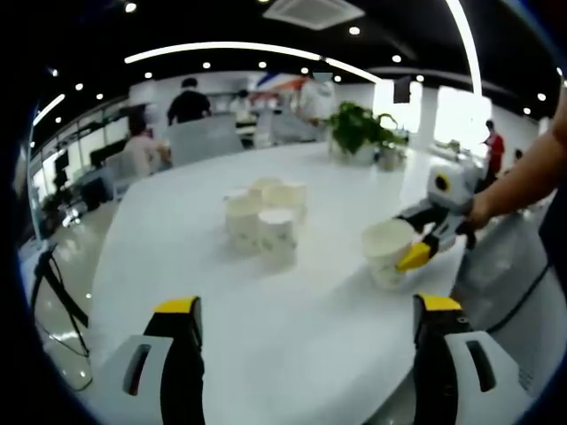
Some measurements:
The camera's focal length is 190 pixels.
### Can you tell how far the white table at pixel (177, 257) is from the camera?
A. 191mm
B. 450mm
C. 293mm
D. 691mm
C

### How far does the potted plant at pixel (358, 128) lie from the point of view of this shot?
A. 726mm
B. 488mm
A

### How far does the camera sit from the spot at pixel (160, 301)?
A. 206mm
B. 95mm
A

### What's the camera depth reading for the spot at pixel (276, 72)?
A. 12143mm
B. 7132mm
C. 20676mm
D. 4189mm
D

### For this image, determine the depth of the spot at pixel (273, 346).
A. 93mm
B. 178mm
C. 49mm
B

